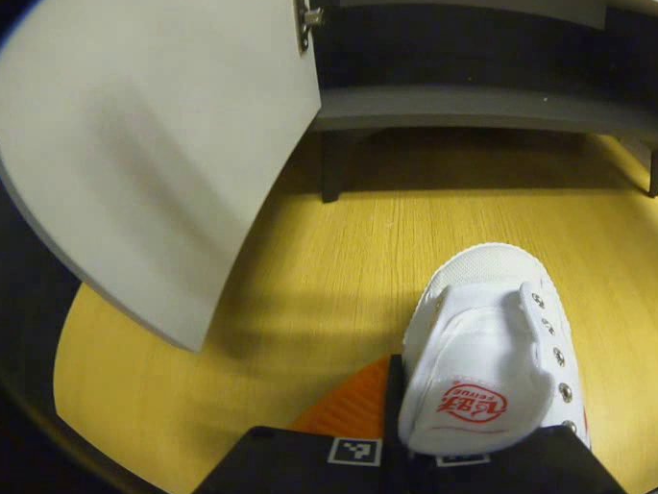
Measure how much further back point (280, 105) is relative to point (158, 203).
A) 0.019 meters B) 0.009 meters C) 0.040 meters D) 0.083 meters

D)

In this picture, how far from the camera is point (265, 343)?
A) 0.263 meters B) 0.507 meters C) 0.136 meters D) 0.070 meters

A)

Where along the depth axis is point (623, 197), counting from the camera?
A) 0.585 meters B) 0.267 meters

B)

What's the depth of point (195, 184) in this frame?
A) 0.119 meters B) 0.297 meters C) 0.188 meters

A)

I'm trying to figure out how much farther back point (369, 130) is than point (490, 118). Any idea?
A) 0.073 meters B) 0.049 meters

A)

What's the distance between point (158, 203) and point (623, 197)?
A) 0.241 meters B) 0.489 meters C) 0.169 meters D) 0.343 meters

B)

